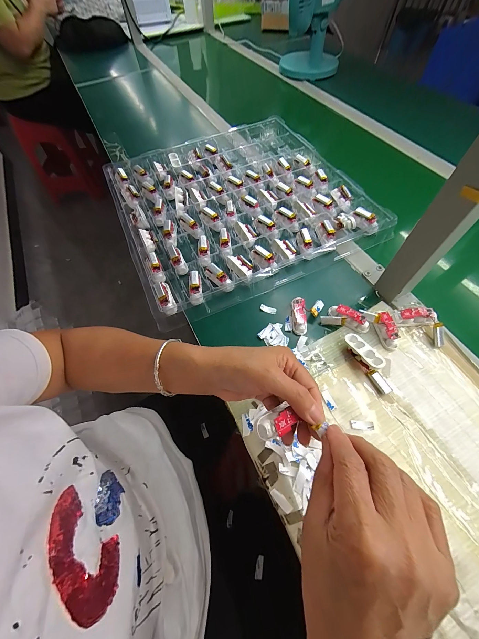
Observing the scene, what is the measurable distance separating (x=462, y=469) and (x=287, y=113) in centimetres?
133.4

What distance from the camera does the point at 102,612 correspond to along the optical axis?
0.620 ft

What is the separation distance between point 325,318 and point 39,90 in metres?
1.980

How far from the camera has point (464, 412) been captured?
12.36 inches

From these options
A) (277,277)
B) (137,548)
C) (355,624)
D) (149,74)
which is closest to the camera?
(355,624)

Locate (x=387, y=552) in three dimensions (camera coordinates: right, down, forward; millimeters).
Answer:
(79, 124, 131)

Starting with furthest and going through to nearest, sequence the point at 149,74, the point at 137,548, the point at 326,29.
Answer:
the point at 149,74
the point at 326,29
the point at 137,548

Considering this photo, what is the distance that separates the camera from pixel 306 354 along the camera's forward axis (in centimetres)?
36.1

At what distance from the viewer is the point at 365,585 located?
12.9 centimetres

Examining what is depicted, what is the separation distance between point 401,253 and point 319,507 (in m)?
0.324

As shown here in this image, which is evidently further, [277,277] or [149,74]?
[149,74]

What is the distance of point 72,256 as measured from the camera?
4.985ft

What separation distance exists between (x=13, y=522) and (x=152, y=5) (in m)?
1.941

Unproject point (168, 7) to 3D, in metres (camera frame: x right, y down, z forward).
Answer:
(-0.331, -1.452, 1.149)

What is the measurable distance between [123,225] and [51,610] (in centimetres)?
49.8

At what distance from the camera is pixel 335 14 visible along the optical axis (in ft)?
2.498

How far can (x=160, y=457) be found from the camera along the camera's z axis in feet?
1.211

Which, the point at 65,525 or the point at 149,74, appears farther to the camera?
the point at 149,74

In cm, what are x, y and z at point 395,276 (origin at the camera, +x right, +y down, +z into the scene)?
(23.3, -6.4, 36.6)

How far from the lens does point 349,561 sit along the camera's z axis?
5.34 inches

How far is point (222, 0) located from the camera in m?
1.307

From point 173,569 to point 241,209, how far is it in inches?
22.07

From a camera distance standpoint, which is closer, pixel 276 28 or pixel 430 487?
pixel 430 487
